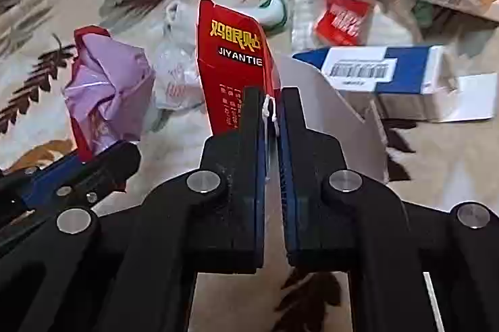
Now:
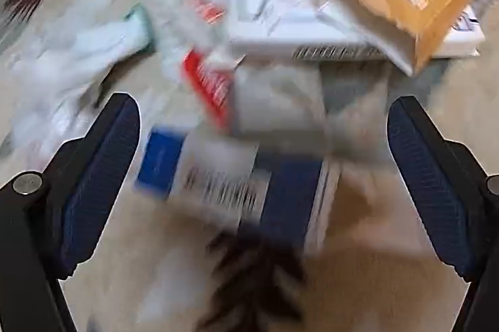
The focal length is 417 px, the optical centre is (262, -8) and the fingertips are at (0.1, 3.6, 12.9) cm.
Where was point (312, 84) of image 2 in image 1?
[415, 22]
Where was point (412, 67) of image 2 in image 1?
[481, 7]
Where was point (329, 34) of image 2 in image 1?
out of view
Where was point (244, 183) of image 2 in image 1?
[378, 64]
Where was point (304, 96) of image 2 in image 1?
[411, 27]
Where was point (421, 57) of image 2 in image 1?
[485, 6]
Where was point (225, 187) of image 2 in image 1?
[363, 69]
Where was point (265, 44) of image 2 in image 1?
out of view
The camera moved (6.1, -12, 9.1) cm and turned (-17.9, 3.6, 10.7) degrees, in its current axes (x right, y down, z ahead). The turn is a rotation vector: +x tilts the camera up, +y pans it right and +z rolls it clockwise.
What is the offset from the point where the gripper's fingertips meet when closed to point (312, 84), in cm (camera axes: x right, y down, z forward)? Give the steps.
Same point in image 1: (415, 22)
Lens distortion: small
Without the rotation = (415, 22) rotated by (17.9, -3.6, -10.7) degrees = (382, -136)
Shift in y = -136 - 84 = -220 px
Pixels from centre = -136 - (-8) = -128 px
Depth = (focal length · move down - pixels from centre · move ahead) / shift = (417 · (-12) - (-128) · 9.1) / (-220) = (-5004 - (-1164.8)) / (-220) = -3839.2 / (-220) = 17.5 cm
Right of the camera ≈ 2.2 cm
Down from the camera ≈ 4.0 cm
From the fingertips = (right, down, depth) - fingertips = (2.2, 4.0, 17.5) - (0.1, 3.6, 12.9) = (2.1, 0.4, 4.6) cm
Between the fingers? no
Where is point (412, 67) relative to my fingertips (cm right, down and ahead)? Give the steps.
Same point in image 1: (481, 7)
Lens distortion: noticeable, but triangulation still works here
Without the rotation = (481, 7) rotated by (17.9, -3.6, -10.7) degrees = (446, -164)
Shift in y = -164 - 67 = -231 px
Pixels from centre = -164 - (-8) = -156 px
Depth = (focal length · move down - pixels from centre · move ahead) / shift = (417 · (-12) - (-156) · 9.1) / (-231) = (-5004 - (-1419.6)) / (-231) = -3584.4 / (-231) = 15.5 cm
Right of the camera ≈ 5.9 cm
Down from the camera ≈ 3.0 cm
From the fingertips = (right, down, depth) - fingertips = (5.9, 3.0, 15.5) - (0.1, 3.6, 12.9) = (5.8, -0.6, 2.6) cm
Between the fingers? no
